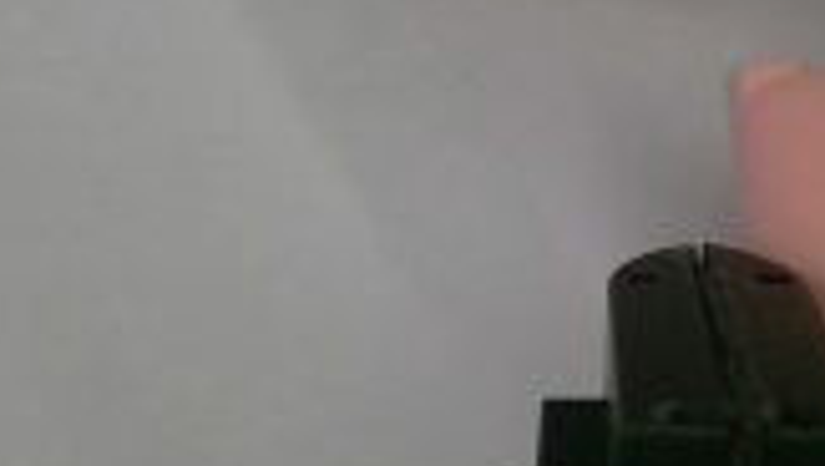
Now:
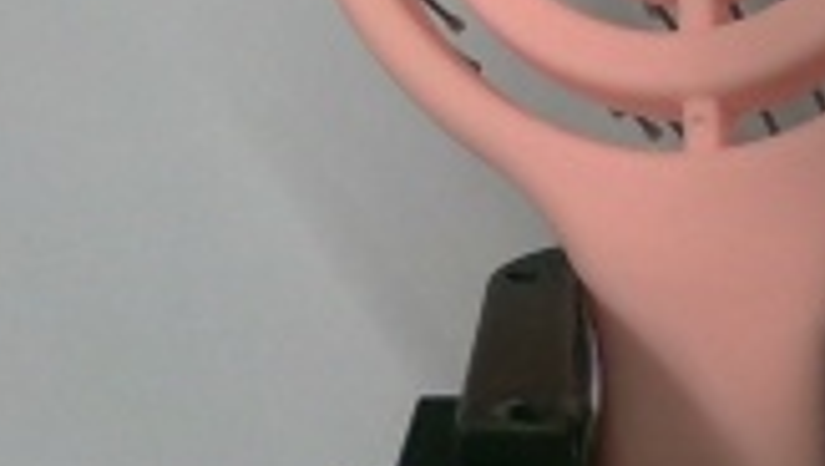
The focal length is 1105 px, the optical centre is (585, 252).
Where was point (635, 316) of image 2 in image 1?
moved
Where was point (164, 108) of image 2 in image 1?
out of view
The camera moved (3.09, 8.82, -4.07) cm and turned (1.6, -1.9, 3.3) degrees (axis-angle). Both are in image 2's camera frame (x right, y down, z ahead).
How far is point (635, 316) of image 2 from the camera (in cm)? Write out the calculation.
Match in image 1: it moved, so can't triangulate
Depth: about 8.8 cm
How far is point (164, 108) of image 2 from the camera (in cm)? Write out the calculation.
Match in image 1: out of view, so can't triangulate
Depth: about 17.2 cm
